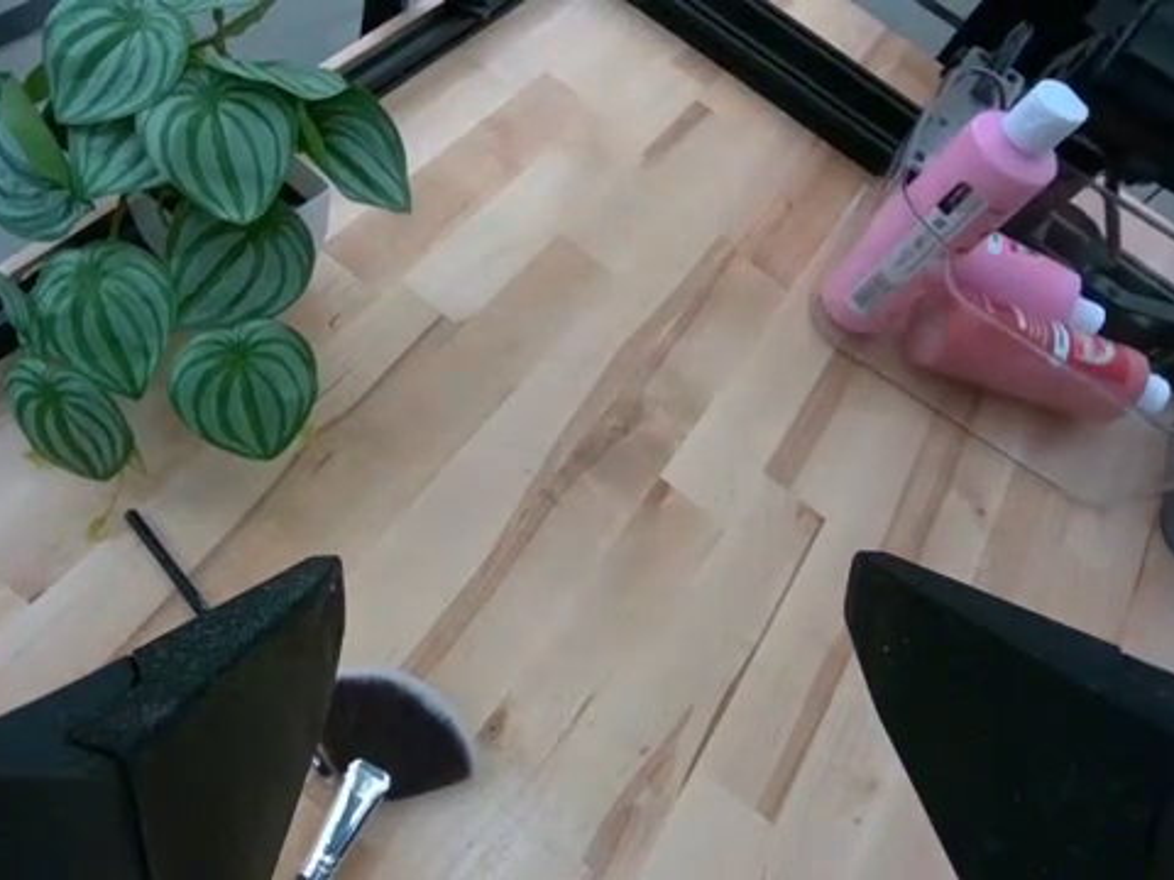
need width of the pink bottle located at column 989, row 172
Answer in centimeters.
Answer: 4.6 cm
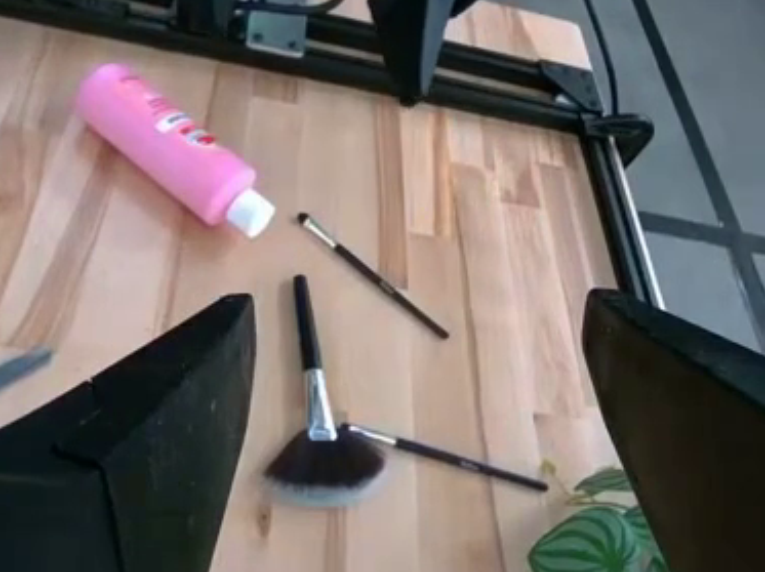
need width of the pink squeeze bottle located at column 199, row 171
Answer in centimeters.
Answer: 4.6 cm
